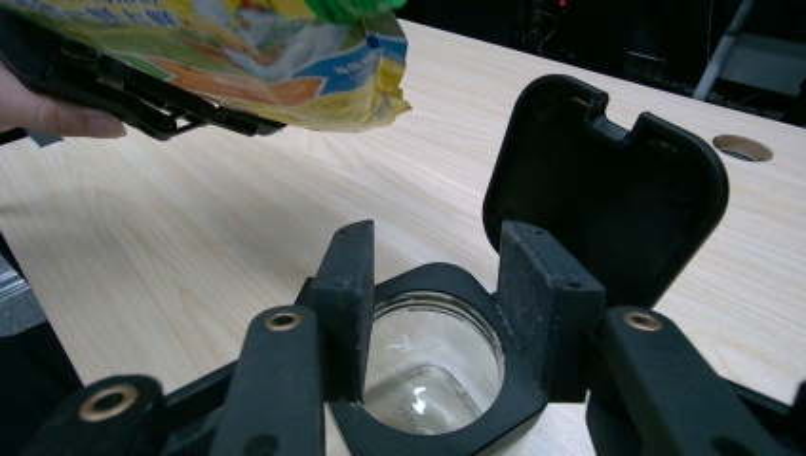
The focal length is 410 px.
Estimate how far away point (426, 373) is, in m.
0.23
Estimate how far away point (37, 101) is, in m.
0.19
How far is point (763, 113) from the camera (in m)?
1.38
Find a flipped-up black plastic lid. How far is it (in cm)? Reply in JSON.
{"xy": [620, 189], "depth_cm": 12.2}
